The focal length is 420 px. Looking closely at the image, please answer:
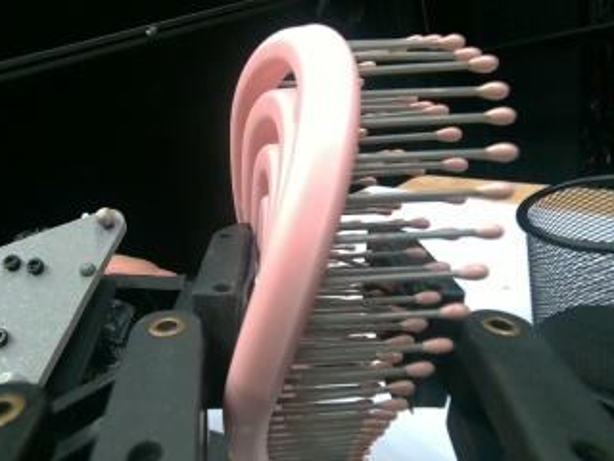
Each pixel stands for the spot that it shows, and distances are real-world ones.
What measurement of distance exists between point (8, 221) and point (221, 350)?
1.140 meters

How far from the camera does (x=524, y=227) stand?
0.756 ft

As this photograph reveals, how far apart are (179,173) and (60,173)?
302 mm

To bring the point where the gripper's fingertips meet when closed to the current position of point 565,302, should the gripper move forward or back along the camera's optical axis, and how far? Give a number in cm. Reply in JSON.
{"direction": "forward", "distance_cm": 11.5}

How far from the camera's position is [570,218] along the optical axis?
25.3 cm

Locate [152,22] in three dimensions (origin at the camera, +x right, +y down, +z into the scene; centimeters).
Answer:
(-39.4, -53.1, 103.1)

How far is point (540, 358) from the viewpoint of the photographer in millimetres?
64

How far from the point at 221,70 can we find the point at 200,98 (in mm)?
103

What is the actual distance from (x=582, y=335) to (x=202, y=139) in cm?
108.6

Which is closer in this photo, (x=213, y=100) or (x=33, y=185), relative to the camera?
(x=33, y=185)

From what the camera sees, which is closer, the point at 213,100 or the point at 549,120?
the point at 213,100

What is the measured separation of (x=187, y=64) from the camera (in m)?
1.098

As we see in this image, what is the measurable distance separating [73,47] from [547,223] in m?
1.045

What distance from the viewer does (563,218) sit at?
253 millimetres

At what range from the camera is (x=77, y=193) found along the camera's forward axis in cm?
102.5

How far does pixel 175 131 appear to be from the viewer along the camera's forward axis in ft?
3.681

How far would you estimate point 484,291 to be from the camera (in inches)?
13.65

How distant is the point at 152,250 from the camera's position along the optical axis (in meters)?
1.160

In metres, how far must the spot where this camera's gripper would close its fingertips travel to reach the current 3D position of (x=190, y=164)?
1.123

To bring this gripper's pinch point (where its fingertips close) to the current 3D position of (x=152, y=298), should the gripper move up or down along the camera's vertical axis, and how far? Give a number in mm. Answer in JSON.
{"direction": "down", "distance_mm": 22}

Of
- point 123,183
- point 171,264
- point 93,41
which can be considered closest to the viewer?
point 93,41

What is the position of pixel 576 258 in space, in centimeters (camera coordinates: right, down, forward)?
(12.8, 1.3, 20.8)

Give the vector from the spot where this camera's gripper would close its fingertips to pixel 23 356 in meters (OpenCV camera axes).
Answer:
(-0.080, 0.029, -0.001)

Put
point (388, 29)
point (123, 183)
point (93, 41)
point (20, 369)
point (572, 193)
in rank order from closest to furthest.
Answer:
point (20, 369)
point (572, 193)
point (93, 41)
point (123, 183)
point (388, 29)

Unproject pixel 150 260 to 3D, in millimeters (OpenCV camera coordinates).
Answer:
(-449, 85, 1163)

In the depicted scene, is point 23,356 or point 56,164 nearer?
point 23,356

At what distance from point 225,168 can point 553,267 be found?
42.87 inches
